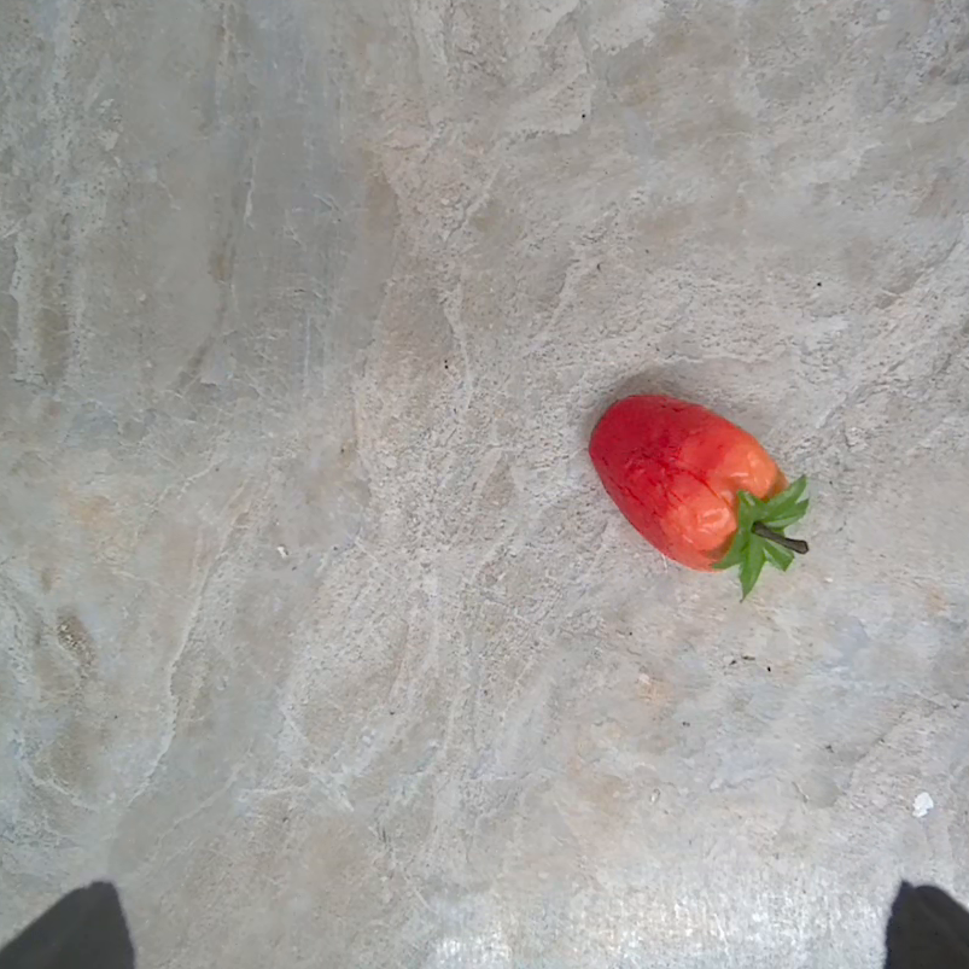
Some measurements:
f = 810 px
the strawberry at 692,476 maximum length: 3.5 inches.
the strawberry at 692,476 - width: 2.1 inches.
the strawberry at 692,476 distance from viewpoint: 12.2 inches.
